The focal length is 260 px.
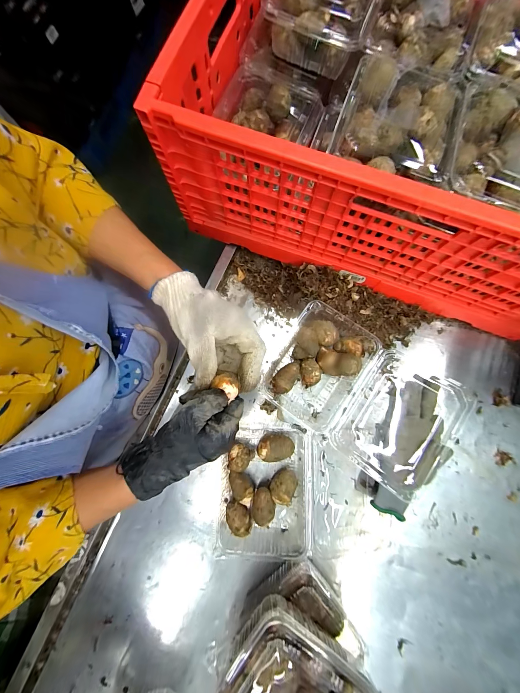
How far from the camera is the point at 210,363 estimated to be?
264mm

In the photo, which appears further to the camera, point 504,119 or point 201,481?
point 201,481

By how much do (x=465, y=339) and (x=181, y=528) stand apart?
56.5 centimetres

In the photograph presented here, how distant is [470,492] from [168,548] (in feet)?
1.58

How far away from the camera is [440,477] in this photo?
0.43m

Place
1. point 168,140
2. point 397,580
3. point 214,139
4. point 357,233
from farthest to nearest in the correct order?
point 397,580 > point 357,233 > point 168,140 > point 214,139

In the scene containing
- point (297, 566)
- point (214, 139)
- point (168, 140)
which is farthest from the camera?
point (297, 566)

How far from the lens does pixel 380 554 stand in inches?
16.36

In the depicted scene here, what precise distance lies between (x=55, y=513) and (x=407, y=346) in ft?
1.69

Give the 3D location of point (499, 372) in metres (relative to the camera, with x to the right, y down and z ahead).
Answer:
(0.404, 0.041, 0.445)

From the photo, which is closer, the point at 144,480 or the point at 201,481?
the point at 144,480

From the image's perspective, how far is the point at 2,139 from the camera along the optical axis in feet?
0.73

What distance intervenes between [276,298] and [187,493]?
0.35 metres

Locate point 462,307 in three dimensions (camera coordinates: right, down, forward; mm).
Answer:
(321, -64, 413)

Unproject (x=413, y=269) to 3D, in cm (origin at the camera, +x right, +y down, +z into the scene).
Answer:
(22.2, -11.4, 37.3)

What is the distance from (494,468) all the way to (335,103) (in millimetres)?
602

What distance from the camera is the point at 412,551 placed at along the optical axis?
42.0cm

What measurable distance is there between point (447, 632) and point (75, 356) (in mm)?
630

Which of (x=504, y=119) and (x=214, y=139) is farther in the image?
(x=504, y=119)

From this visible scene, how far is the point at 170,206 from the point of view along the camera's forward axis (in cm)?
154.5

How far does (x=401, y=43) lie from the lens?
0.29 metres

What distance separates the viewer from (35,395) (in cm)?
21.3

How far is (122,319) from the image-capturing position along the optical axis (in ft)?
1.14
